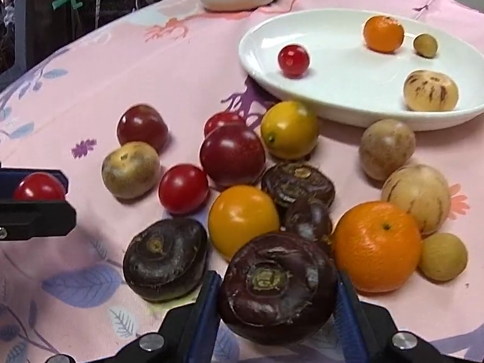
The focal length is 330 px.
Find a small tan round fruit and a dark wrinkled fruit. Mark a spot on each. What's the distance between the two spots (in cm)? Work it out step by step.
Small tan round fruit: at (386, 149), depth: about 18.6 cm
Dark wrinkled fruit: at (276, 296), depth: about 10.5 cm
Offset in the image plane: about 8.8 cm
Depth offset = 18.6 - 10.5 = 8.1 cm
Distance = sqrt(offset in the image plane^2 + depth offset^2) = sqrt(8.8^2 + 8.1^2) = 12.0 cm
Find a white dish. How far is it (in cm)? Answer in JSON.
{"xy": [350, 84], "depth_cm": 28.5}
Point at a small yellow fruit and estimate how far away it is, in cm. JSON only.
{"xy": [443, 253], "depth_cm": 14.9}
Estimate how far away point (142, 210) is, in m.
0.202
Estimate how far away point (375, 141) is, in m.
0.190
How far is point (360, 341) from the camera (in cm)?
8.1
